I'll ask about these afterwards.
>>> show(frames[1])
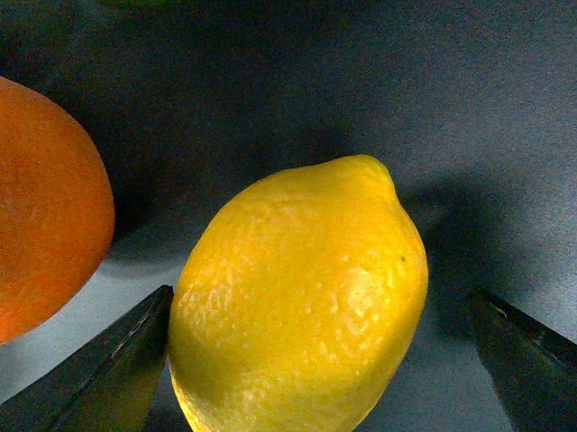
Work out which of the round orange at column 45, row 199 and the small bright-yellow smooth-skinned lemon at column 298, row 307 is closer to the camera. the small bright-yellow smooth-skinned lemon
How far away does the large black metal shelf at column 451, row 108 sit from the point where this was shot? 118 mm
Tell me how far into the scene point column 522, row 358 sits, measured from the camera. 80 mm
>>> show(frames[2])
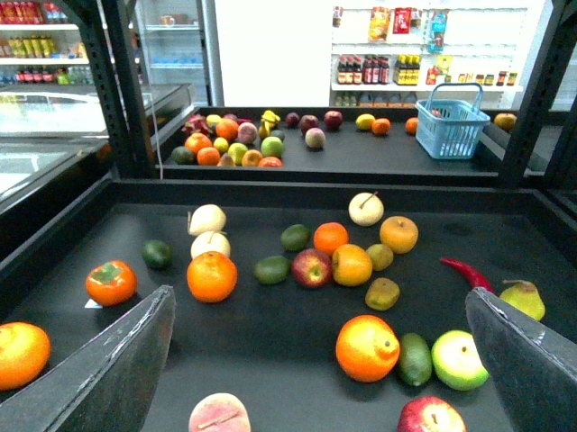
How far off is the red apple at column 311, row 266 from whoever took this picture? 717 mm
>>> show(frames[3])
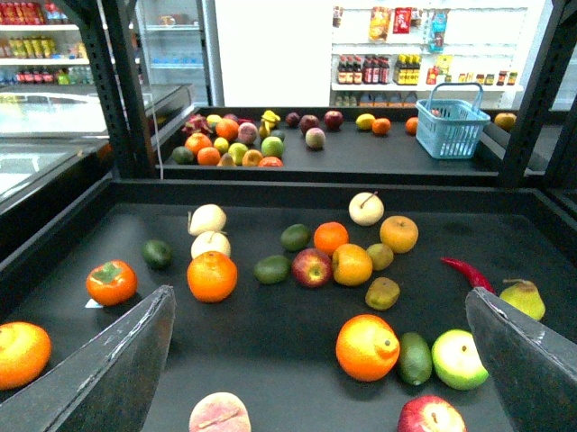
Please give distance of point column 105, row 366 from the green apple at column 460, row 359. 580 mm
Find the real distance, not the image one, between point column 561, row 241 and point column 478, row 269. 238 mm
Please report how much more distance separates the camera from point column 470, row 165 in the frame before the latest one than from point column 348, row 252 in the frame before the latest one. 655 mm
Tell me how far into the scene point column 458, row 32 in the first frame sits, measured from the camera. 113 mm
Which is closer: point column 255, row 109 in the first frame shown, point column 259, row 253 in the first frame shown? point column 259, row 253 in the first frame shown
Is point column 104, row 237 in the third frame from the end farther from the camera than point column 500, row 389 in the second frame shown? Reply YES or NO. YES
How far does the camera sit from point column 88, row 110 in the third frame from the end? 155 mm
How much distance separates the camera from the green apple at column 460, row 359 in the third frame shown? 536 mm
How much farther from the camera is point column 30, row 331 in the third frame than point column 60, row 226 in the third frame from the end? 461 mm
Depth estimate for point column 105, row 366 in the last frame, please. 70 mm
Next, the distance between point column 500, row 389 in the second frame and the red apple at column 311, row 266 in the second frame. 633 mm
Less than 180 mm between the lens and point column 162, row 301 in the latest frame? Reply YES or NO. YES
